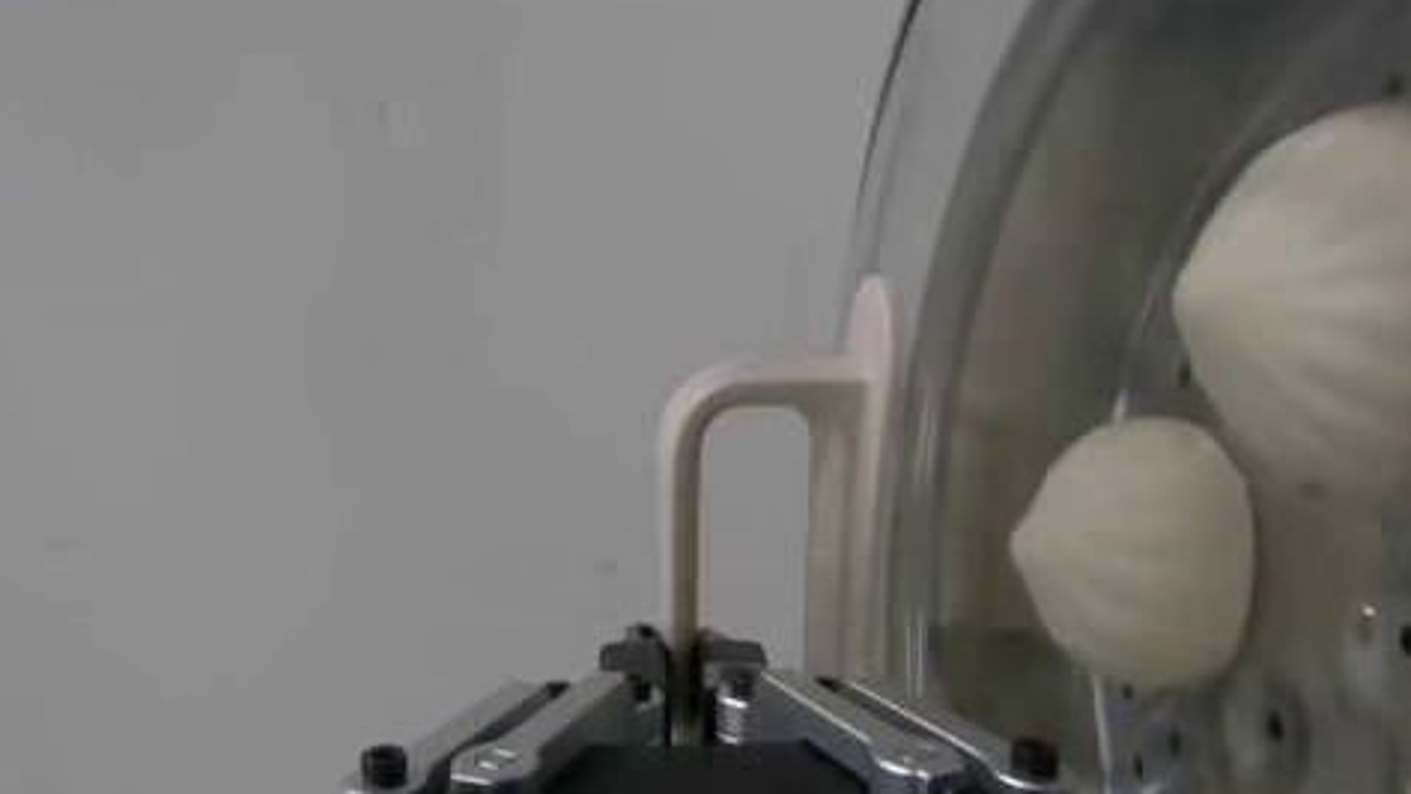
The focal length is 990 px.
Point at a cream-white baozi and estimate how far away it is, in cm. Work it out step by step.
Pixel: (1132, 547)
Opposite edges: (1133, 422), (1133, 682)
Size in the image = 682 - 422 = 260 px
True size ≈ 7.5 cm
Distance from the camera = focal length × true size / size in the image = 990 × 7.5 / 260 = 28.6 cm
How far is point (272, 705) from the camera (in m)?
0.53
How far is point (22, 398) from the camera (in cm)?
52.4
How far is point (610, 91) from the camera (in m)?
0.50
